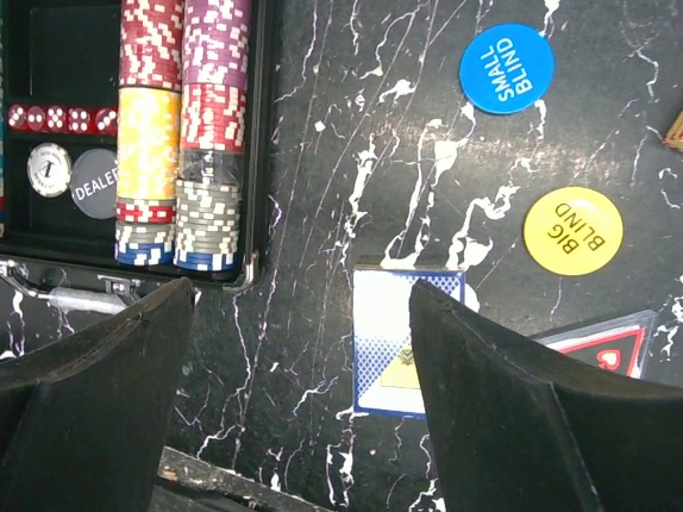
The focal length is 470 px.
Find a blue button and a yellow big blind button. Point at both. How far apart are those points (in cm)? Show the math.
Blue button: pixel (507, 62), depth ≈ 26.3 cm
Yellow big blind button: pixel (572, 226), depth ≈ 26.2 cm
Offset in the image plane ≈ 10.0 cm
Depth offset = 26.3 − 26.2 = 0.1 cm
Distance = √(offset in the image plane² + depth offset²) = √(10.0² + 0.1²) = 10.0 cm
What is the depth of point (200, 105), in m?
0.269
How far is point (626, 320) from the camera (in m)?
0.261
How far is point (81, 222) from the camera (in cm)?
34.5
